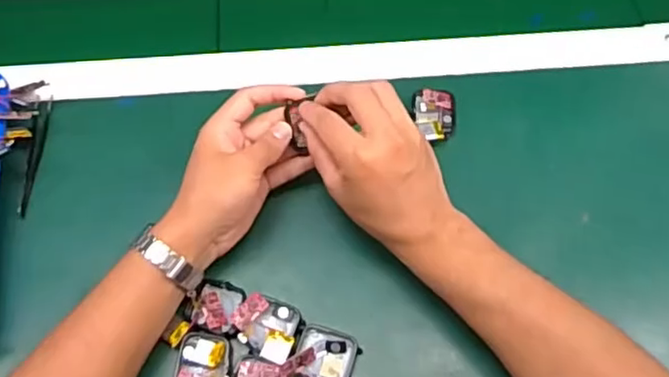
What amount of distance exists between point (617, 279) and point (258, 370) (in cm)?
28.4

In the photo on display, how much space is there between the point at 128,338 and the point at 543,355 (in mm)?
273

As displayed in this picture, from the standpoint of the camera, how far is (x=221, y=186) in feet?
1.45

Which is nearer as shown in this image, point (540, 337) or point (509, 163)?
point (540, 337)

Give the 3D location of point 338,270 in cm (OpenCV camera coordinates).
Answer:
(0.3, 6.3, 49.5)

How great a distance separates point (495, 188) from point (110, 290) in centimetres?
31.6

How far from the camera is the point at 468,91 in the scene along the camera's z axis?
566 mm

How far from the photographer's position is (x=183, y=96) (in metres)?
0.58

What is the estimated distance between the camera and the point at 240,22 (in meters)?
0.60

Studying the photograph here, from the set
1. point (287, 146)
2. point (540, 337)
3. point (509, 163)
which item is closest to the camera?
point (540, 337)

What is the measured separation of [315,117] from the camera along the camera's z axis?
444 millimetres

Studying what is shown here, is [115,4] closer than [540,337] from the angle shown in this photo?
No

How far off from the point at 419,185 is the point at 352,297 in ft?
0.36

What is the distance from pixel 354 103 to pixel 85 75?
293 millimetres

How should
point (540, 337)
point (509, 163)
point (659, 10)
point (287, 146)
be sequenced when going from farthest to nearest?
point (659, 10) → point (509, 163) → point (287, 146) → point (540, 337)

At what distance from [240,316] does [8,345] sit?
0.19 m

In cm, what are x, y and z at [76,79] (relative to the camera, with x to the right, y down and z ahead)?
(-24.1, -10.2, 57.2)

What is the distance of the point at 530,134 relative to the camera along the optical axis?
55.1cm

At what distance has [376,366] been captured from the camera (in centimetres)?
47.0

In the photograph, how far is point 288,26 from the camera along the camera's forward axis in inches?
24.28

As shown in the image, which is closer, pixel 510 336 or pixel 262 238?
pixel 510 336

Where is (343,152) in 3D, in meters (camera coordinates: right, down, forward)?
(0.006, -0.024, 0.421)

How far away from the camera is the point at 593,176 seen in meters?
0.53
